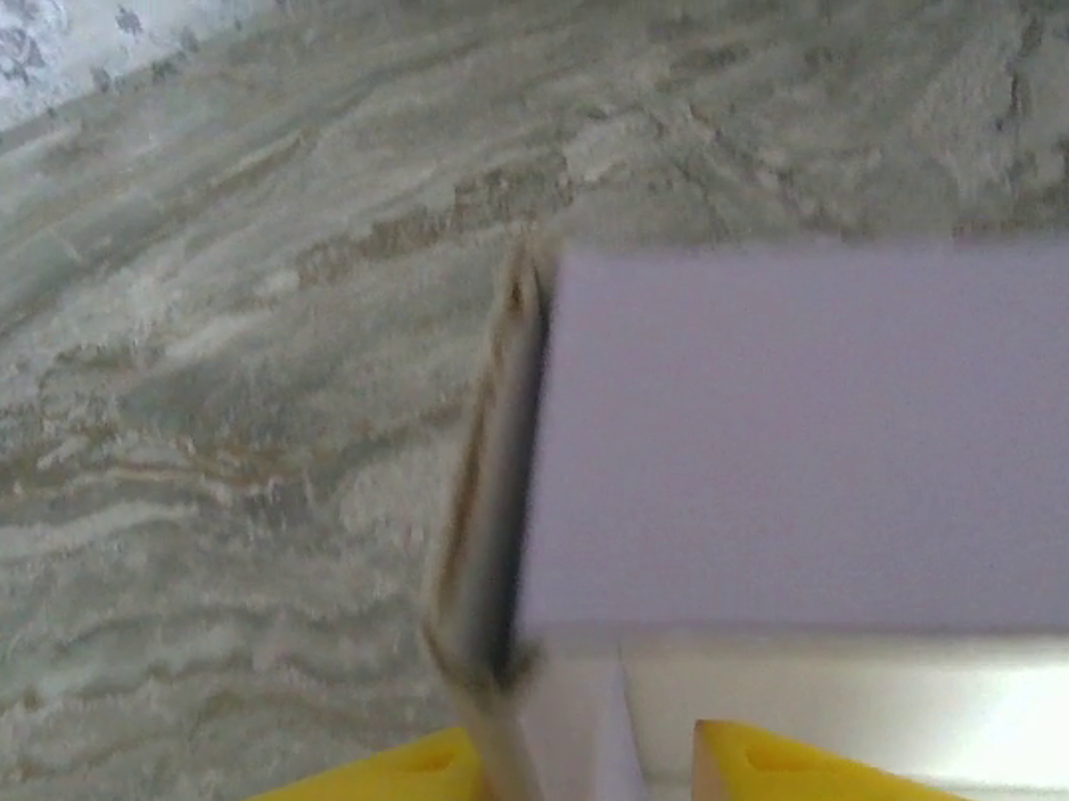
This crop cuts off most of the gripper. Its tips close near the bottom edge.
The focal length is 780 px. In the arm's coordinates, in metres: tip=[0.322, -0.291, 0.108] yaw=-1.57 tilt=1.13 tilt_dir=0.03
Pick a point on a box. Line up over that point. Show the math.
Box: pixel (869, 503)
Going straight down, the gripper lands at: (596, 767)
Gap right in the image: about 0.022 m
Gap up in the image: about 0.002 m
Image right, in the arm's axes = (cos(yaw), sin(yaw)) = (cos(-1.57), sin(-1.57)) = (0.001, -1.000)
Image up, in the arm's axes = (-sin(yaw), cos(yaw)) = (1.000, 0.001)
Move = gap right * image right + gap up * image up = 0.022 * (0.001, -1.000) + 0.002 * (1.000, 0.001) = (0.002, -0.022) m
Goal = tip + move = (0.322, -0.291) + (0.002, -0.022) = (0.324, -0.313) m
Length of the move = sqrt(0.002^2 + (-0.022)^2) = 0.022 m
Lined up before the move (within 0.02 m)? 0.022 >= 0.02, so no
